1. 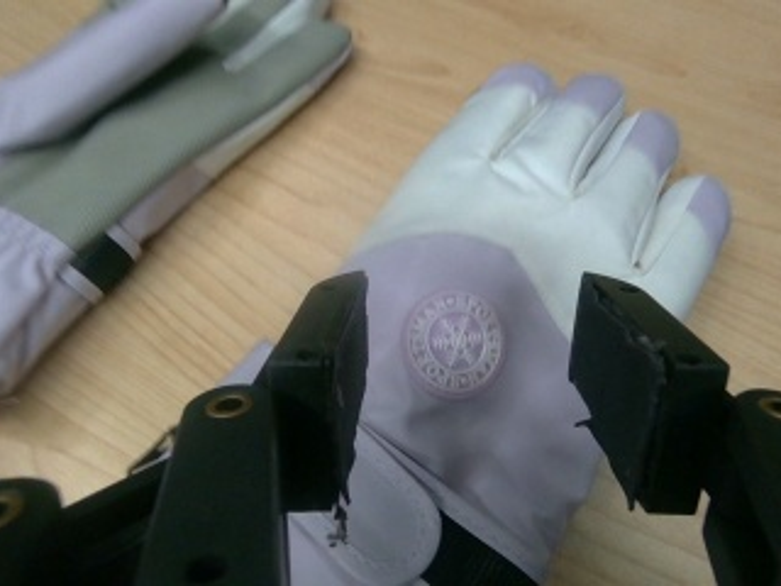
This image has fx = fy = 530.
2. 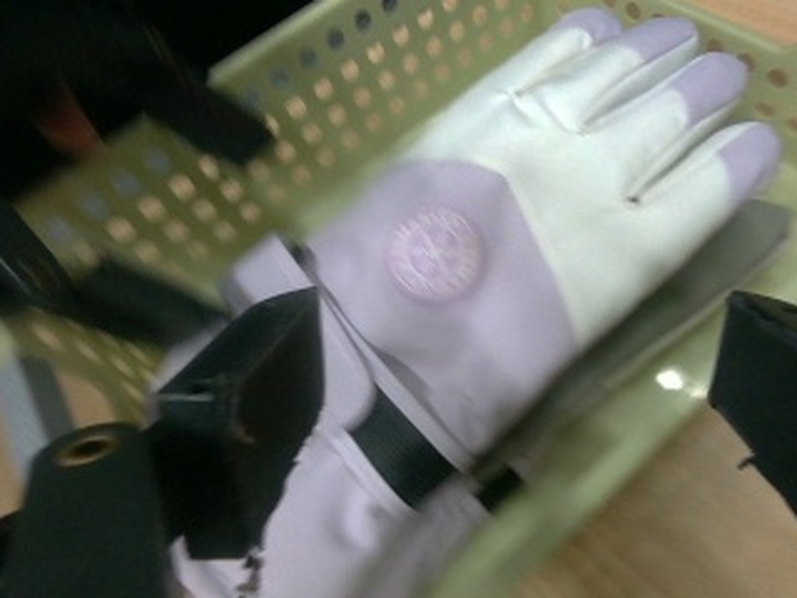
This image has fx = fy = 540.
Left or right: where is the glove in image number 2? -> right
